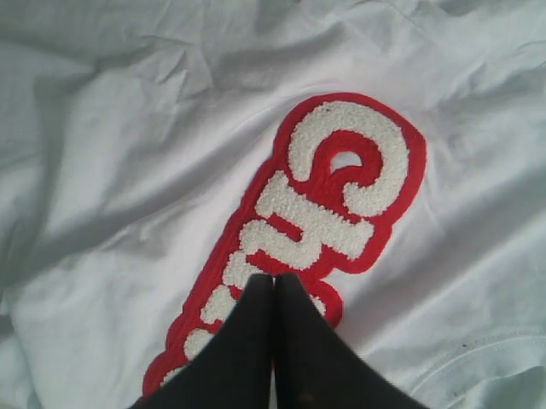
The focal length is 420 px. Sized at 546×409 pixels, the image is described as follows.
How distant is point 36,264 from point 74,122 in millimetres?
87

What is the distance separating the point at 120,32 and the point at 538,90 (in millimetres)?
250

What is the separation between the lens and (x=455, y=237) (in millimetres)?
246

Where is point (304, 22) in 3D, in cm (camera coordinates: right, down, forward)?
(2.1, -10.4, 26.7)

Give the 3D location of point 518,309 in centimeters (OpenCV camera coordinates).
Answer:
(13.8, 6.9, 23.8)

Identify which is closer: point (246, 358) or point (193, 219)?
point (246, 358)

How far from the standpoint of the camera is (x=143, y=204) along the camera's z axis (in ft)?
0.805

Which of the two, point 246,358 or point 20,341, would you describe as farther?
point 20,341

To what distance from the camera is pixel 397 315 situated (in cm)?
25.0

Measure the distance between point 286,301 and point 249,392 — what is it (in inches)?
1.37

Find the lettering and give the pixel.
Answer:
(341, 196)

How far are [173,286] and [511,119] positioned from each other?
21.7 centimetres

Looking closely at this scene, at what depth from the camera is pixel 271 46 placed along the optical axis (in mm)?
269

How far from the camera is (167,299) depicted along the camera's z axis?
9.72 inches

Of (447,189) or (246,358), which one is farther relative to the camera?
(447,189)

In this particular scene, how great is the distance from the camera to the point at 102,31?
10.46 inches

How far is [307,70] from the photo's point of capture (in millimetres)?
265

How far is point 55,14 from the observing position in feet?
0.897
